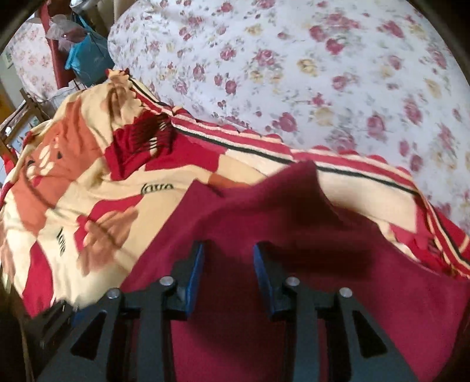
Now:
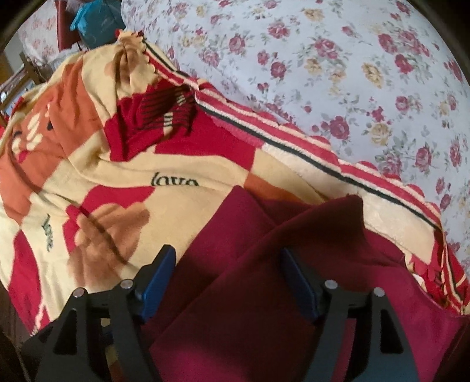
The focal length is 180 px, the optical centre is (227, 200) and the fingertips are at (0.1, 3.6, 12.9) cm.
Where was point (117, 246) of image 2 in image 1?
[115, 237]
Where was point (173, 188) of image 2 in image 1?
[156, 193]
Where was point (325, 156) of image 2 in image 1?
[278, 148]
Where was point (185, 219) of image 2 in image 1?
[162, 213]
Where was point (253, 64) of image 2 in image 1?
[212, 86]
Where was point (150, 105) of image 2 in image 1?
[138, 133]
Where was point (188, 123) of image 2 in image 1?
[169, 144]
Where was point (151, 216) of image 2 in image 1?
[139, 214]
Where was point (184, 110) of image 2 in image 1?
[165, 134]
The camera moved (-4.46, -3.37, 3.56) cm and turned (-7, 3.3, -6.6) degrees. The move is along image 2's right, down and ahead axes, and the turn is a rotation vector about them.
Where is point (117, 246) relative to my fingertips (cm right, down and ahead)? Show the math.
Match in image 1: (115, 237)
Lens distortion: large, but it mostly cancels out here
Corrected for the turn = (115, 237) rotated by (7, -3.3, 6.6) degrees = (99, 202)
Disparity in y = 202 − 246 = -44 px
Pixels from centre = 202 − 200 = 2 px
Depth = (focal length × move down − pixels from centre × move ahead) ÷ disparity = (180 × (-3.37) − 2 × 3.56) ÷ (-44) = (-606.6 − 7.12) ÷ (-44) = -613.72 ÷ (-44) = 13.9 cm
Right of the camera ≈ -10.0 cm
Down from the camera ≈ 4.2 cm
Offset = (right, down, depth) − fingertips = (-10.0, 4.2, 13.9) − (0.1, 3.6, 12.9) = (-10.1, 0.6, 1.0) cm
Between the fingers? no
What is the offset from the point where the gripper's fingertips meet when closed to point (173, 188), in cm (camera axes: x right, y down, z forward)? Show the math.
Match in image 1: (156, 193)
Lens distortion: too large to triangulate
Estimated depth ≈ 16.4 cm
Right of the camera = (x − centre x) × depth ÷ focal length = (173 − 227) × 16.4 ÷ 180 = -4.9 cm
Down from the camera = (y − centre y) × depth ÷ focal length = (188 − 200) × 16.4 ÷ 180 = -1.1 cm
Offset = (right, down, depth) − fingertips = (-4.9, -1.1, 16.4) − (0.1, 3.6, 12.9) = (-5.0, -4.7, 3.5) cm
Between the fingers? no
